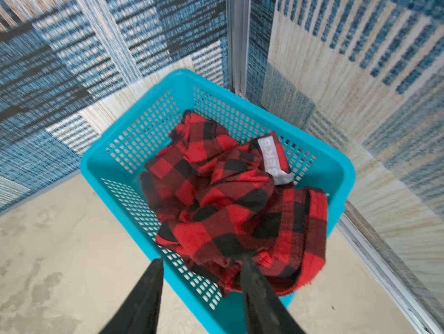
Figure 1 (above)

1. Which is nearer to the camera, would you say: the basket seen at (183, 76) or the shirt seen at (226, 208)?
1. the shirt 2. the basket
1
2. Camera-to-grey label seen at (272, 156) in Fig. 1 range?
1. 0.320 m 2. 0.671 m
1
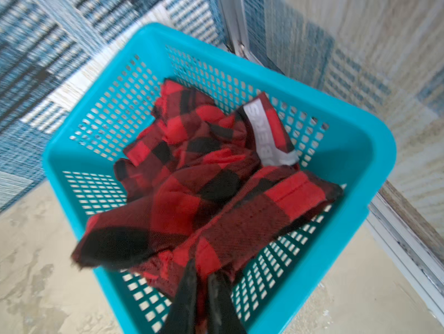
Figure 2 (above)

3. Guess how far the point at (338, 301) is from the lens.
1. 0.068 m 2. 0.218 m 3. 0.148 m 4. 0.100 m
2
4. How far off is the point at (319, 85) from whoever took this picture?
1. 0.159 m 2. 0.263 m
2
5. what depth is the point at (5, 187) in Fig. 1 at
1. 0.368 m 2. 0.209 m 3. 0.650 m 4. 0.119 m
1
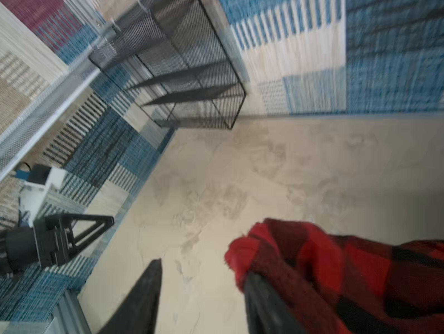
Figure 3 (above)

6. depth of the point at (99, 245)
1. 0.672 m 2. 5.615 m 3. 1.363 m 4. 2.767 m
1
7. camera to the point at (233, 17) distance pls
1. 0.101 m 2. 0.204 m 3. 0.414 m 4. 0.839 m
3
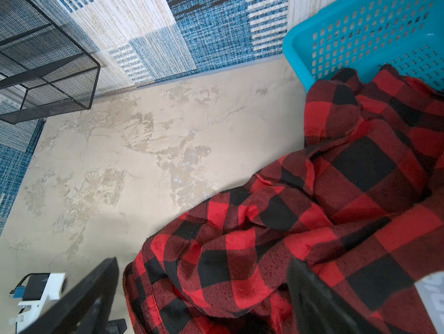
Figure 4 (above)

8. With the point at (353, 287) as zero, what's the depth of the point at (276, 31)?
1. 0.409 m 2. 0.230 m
2
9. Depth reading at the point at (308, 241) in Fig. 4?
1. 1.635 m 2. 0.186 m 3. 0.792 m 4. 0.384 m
2
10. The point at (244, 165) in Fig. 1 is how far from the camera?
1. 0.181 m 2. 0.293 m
2
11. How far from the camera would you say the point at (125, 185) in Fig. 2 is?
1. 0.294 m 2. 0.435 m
1
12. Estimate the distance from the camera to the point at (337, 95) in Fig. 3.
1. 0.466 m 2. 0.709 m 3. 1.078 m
1
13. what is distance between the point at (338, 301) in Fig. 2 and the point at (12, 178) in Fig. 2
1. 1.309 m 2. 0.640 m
2
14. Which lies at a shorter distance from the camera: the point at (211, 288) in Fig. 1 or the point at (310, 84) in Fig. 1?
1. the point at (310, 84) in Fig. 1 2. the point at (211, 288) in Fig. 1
2
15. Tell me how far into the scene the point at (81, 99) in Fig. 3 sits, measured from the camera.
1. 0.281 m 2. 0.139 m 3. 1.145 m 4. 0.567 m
4
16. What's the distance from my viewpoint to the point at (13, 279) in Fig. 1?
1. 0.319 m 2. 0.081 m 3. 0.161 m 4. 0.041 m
1
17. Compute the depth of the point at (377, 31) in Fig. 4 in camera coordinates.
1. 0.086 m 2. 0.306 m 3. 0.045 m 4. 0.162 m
2
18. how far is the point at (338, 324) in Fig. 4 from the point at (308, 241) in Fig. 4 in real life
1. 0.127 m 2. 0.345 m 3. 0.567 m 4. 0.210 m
1
